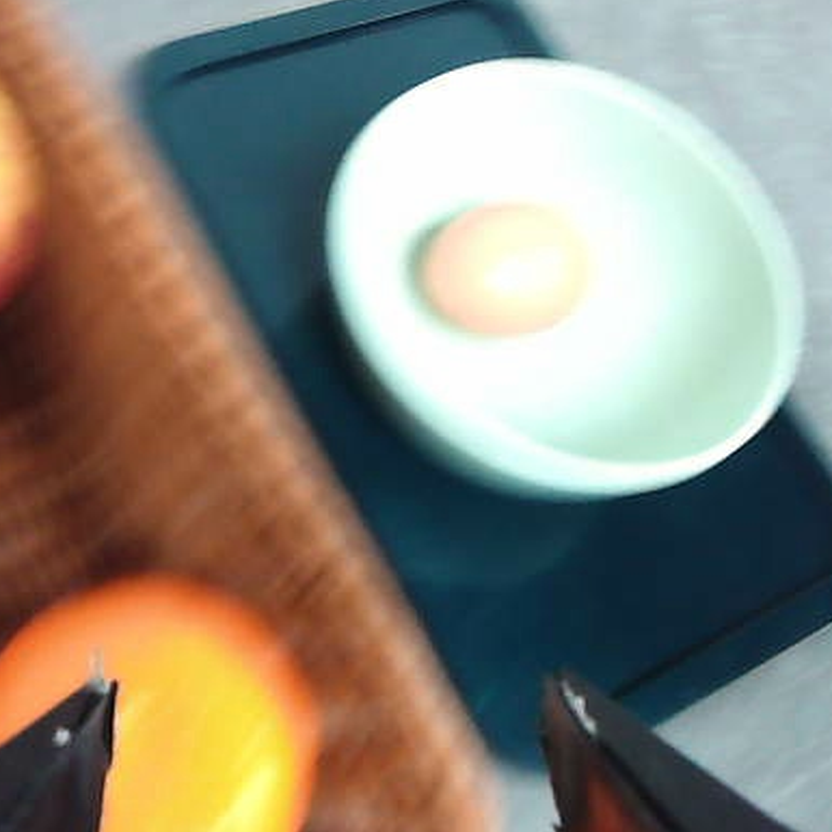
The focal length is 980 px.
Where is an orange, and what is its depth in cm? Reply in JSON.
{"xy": [208, 789], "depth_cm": 19.8}
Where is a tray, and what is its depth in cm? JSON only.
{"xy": [679, 588], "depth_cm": 32.1}
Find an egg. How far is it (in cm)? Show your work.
Pixel: (506, 266)
Edge pixels: (418, 269), (586, 269)
Span in pixels = 586 - 418 = 168 px
True span ≈ 6.1 cm
Depth = focal length · true span / span in pixels = 980 · 6.1 / 168 = 35.6 cm
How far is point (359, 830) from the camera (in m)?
0.232
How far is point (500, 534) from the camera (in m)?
0.314
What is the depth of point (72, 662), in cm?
20.4
